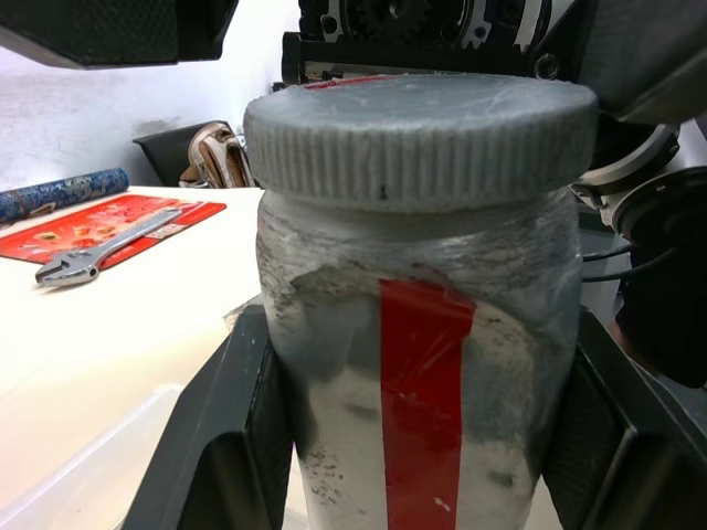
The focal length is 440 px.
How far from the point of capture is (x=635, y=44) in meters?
0.063

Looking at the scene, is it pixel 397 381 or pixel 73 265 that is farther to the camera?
pixel 73 265

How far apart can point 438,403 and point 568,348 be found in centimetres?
2.1

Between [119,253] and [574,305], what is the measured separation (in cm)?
59.5

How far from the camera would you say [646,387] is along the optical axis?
2.39 inches

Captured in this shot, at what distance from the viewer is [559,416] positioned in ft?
0.228

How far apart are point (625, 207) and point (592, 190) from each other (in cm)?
2.2

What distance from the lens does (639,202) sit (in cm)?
25.8

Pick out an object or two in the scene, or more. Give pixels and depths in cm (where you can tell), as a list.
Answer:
- jar [425,377]: 6.1 cm
- box [99,459]

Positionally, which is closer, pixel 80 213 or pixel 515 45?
pixel 515 45

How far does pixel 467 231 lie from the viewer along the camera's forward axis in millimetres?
55

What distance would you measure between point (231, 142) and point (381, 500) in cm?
130.0

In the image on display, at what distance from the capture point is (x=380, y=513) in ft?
0.247

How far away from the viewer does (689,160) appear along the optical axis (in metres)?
0.241

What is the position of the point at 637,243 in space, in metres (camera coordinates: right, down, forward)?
(0.185, -0.014, 0.281)

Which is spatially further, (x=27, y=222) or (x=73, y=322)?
(x=27, y=222)

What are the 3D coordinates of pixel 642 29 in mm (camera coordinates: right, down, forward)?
(42, -34, 62)

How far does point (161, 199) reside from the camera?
82.1 centimetres
